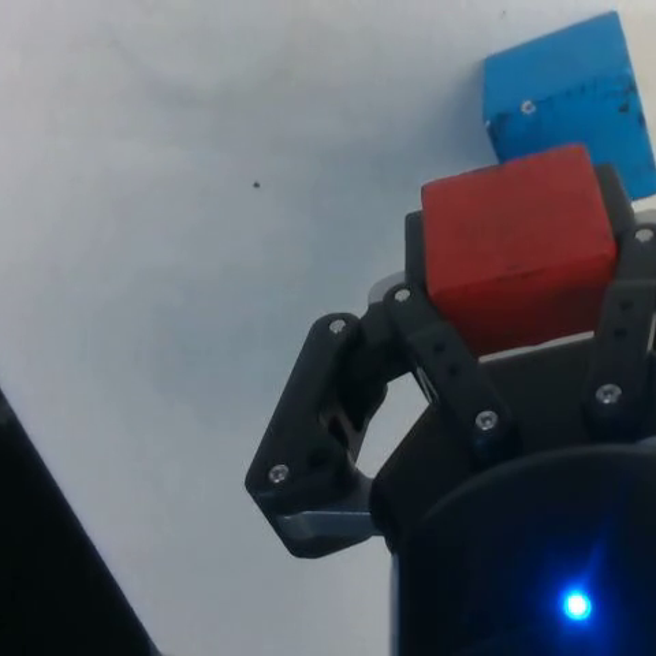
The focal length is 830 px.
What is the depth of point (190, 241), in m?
0.379
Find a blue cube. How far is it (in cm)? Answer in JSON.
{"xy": [562, 88], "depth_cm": 27.1}
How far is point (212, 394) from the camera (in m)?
0.445
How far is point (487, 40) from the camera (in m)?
0.310
